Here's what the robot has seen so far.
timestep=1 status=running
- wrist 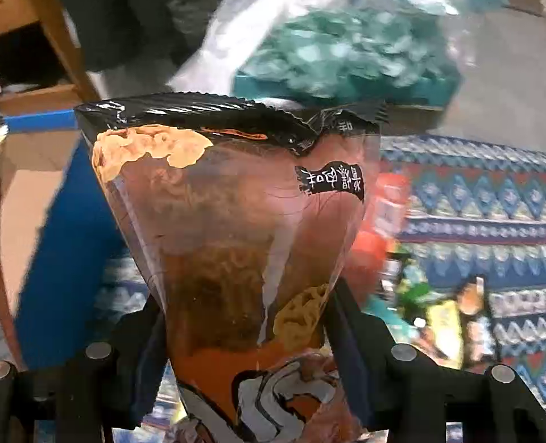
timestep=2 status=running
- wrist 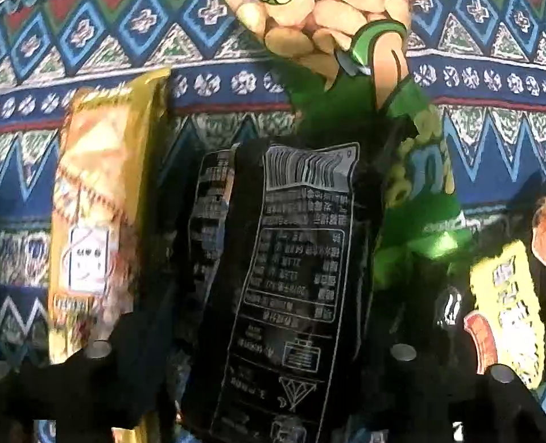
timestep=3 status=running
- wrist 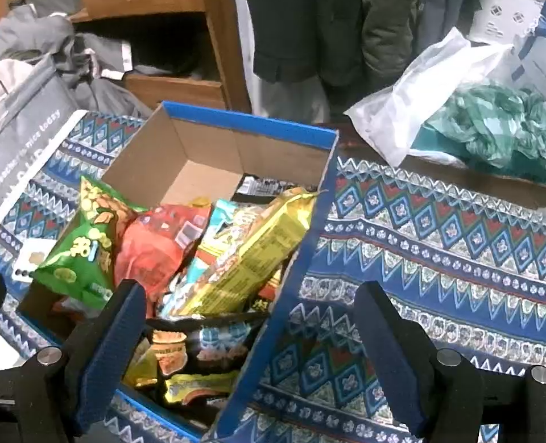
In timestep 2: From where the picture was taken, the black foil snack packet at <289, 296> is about 8 cm away.
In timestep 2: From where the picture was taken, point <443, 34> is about 14 cm away.
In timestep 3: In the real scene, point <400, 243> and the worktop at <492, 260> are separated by 13 cm, point to point.
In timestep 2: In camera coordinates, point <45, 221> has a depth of 14 cm.
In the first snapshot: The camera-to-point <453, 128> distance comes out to 87 cm.
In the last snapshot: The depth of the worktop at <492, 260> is 37 cm.
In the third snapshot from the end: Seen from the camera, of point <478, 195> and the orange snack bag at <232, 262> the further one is point <478, 195>.
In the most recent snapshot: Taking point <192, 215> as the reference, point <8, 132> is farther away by 11 cm.
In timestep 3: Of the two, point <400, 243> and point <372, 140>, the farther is point <372, 140>.
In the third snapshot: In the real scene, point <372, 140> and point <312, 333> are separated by 35 cm, point to point.
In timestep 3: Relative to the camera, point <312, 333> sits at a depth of 34 cm.
